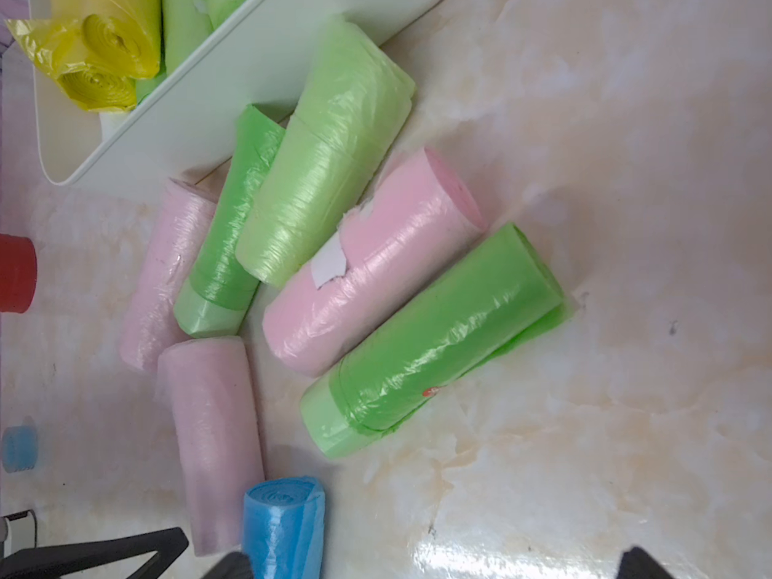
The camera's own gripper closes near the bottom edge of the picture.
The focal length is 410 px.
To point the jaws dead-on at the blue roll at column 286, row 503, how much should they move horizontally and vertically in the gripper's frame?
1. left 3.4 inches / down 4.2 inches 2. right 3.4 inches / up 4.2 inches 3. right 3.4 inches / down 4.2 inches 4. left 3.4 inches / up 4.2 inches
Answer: 1.
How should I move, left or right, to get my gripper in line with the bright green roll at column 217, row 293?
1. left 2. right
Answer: 1.
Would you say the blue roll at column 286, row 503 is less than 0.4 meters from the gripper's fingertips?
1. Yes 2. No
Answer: 1.
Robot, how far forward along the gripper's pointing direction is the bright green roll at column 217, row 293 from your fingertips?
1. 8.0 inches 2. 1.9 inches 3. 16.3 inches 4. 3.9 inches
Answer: 1.
